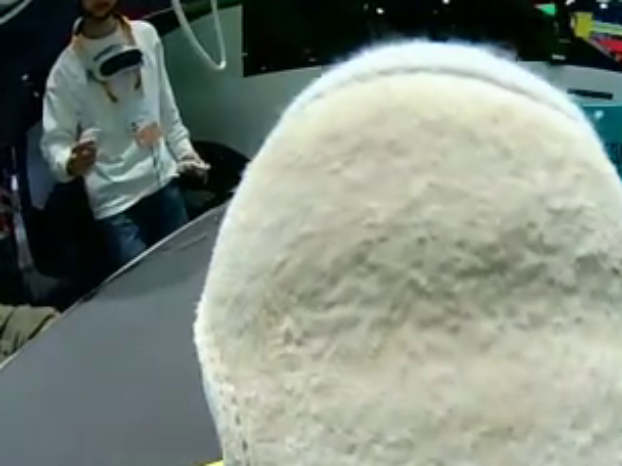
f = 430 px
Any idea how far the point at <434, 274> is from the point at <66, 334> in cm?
Approximately 40 cm
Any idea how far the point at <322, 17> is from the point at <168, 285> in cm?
Approximately 242 cm
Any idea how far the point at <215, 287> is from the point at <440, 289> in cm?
Approximately 3 cm
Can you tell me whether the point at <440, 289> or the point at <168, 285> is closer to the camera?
The point at <440, 289>
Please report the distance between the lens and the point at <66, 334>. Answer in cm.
Approximately 35 cm
